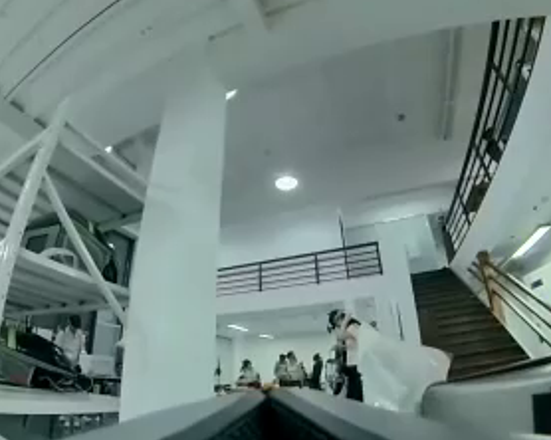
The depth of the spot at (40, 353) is 980 millimeters.
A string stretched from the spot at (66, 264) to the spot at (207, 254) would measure 517 millimeters.
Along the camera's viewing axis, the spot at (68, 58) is 1624 millimeters out.
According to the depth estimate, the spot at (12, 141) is 1933 millimeters from the camera.
